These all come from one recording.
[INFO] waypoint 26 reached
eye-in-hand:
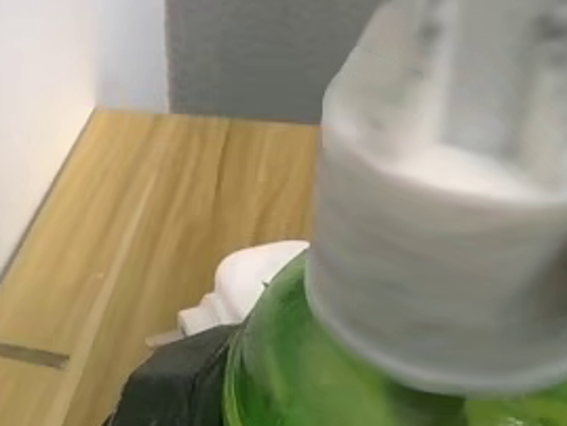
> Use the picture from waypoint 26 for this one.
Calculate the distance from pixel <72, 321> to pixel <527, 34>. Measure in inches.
13.8in
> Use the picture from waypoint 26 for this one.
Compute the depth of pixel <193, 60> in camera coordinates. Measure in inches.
28.6in
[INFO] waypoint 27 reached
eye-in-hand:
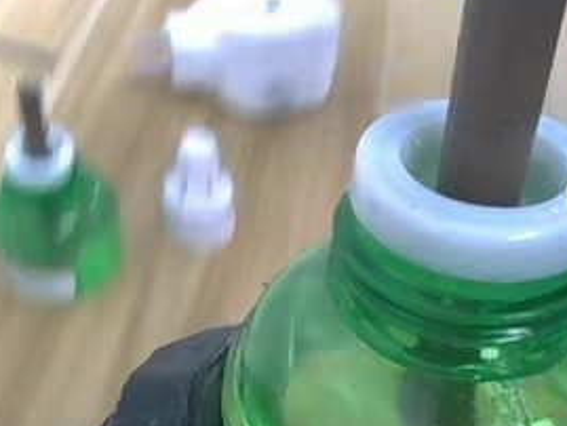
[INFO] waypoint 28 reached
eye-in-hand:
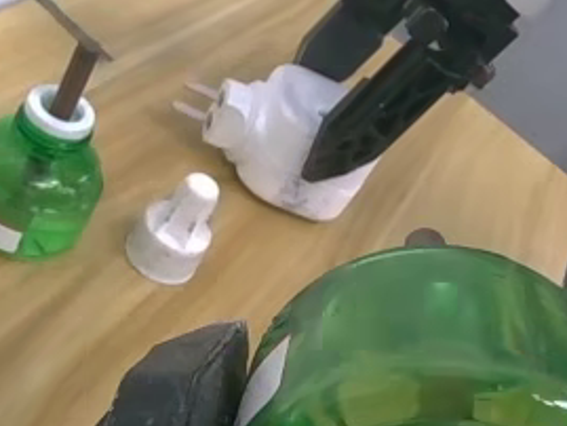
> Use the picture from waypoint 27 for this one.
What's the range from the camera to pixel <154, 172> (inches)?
13.2in
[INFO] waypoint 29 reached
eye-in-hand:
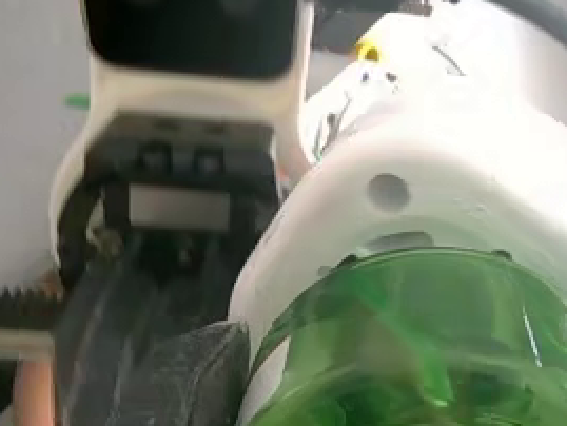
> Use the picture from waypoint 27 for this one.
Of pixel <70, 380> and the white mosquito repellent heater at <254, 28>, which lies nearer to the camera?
pixel <70, 380>
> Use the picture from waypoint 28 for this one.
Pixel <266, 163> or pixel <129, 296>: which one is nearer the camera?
pixel <129, 296>
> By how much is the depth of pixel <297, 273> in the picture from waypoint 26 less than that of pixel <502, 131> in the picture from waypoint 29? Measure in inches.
1.5in
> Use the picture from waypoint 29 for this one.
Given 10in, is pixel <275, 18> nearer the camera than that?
yes
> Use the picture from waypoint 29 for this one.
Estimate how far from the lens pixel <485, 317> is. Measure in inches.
3.2in
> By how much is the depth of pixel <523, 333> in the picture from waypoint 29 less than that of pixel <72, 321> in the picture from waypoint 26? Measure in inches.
11.8in
